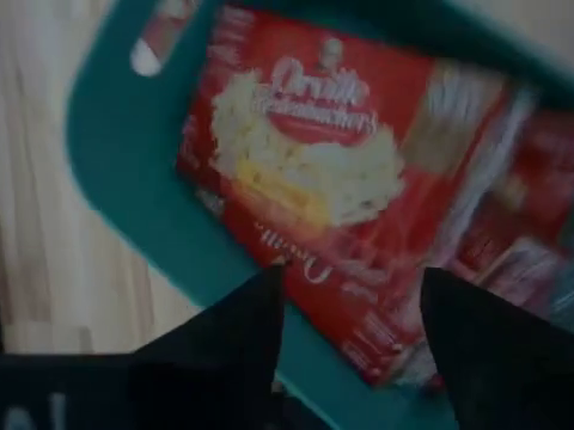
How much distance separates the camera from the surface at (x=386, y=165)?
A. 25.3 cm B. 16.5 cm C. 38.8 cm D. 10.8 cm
B. 16.5 cm

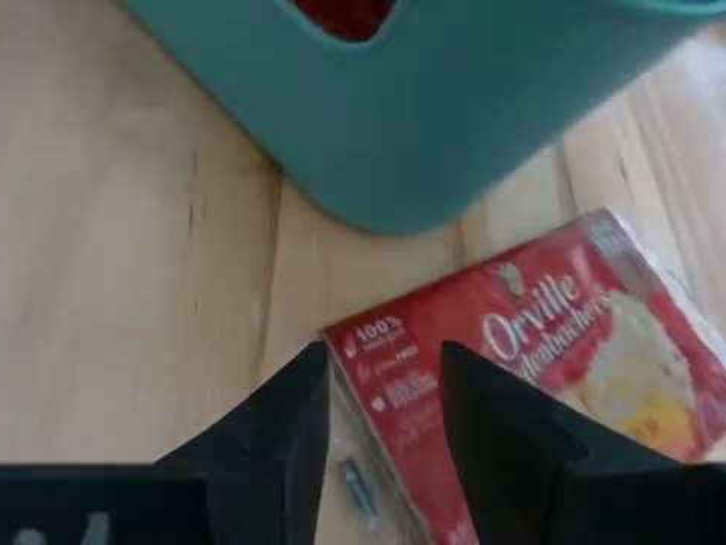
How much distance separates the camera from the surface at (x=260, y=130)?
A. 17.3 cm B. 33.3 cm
A. 17.3 cm

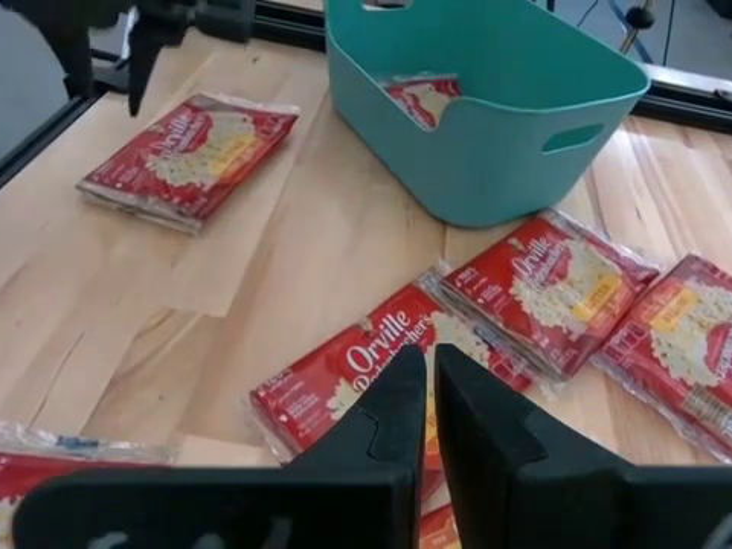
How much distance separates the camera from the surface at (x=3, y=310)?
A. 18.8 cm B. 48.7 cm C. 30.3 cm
C. 30.3 cm

